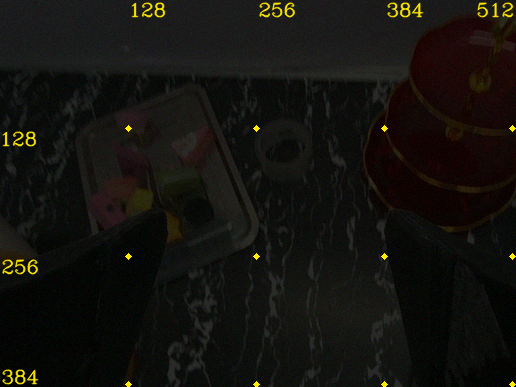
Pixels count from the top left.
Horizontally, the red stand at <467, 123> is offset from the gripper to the right.
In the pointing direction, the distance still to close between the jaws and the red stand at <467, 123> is 0.192 metres.
